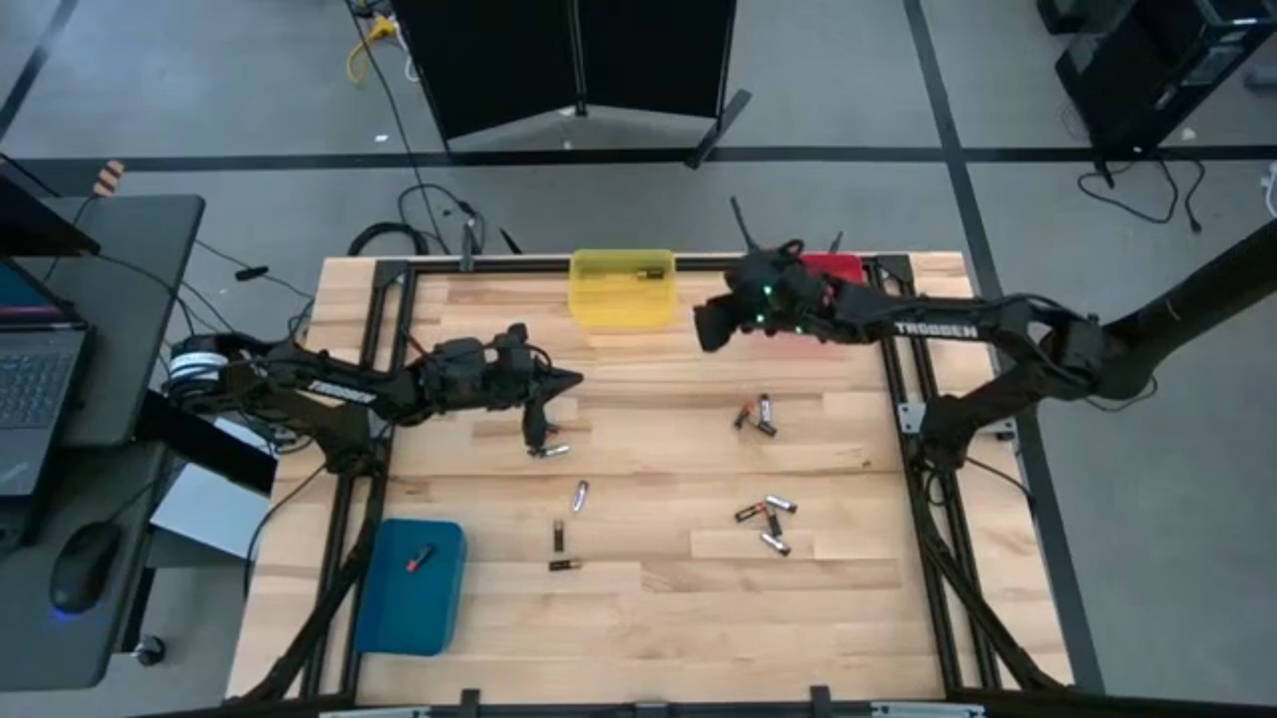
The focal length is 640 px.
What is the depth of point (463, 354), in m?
0.83
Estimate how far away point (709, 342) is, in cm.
88.7
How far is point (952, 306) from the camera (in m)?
0.73
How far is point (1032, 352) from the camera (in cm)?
67.8
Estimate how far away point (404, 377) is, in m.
0.86
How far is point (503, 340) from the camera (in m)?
0.89
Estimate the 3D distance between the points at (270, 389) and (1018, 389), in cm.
87.6
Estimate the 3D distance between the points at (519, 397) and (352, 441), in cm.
24.0
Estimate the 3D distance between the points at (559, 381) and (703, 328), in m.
0.23
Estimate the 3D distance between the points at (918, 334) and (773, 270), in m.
0.19
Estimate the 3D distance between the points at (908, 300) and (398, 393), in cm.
65.8
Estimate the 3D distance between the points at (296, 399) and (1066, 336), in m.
0.92
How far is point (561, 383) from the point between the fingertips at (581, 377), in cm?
4.0
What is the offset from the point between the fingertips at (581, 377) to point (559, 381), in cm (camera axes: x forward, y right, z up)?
-2.7, -3.0, -0.5
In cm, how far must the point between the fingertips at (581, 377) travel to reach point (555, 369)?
4.3
